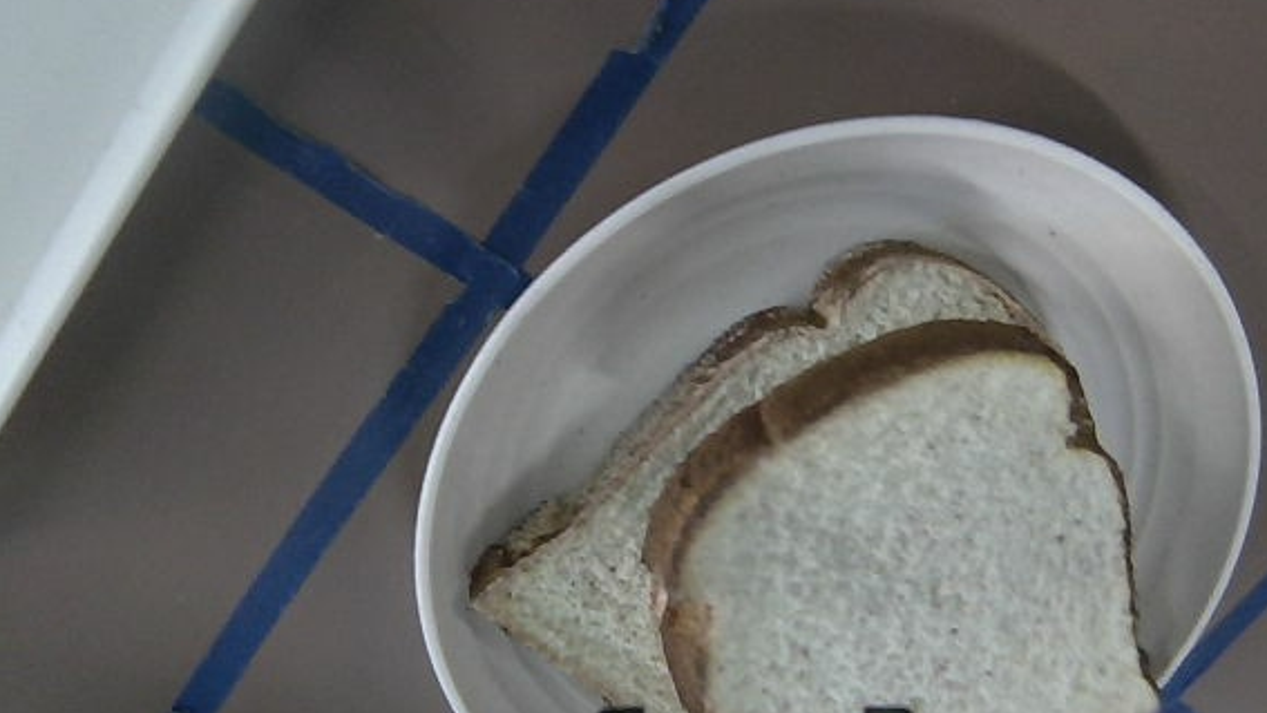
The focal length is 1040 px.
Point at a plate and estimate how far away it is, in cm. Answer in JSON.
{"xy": [734, 238], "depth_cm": 21.7}
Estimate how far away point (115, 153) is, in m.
0.199
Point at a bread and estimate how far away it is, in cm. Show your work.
Position in the image: (903, 530)
Endpoints: (685, 701), (1121, 483)
Apparent size = √((1121 - 685)² + (701 - 483)²) = 487 px
True size ≈ 10.5 cm
Depth = focal length · true size / apparent size = 1040 · 10.5 / 487 = 22.4 cm
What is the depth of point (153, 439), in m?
0.228
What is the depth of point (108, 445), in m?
0.227
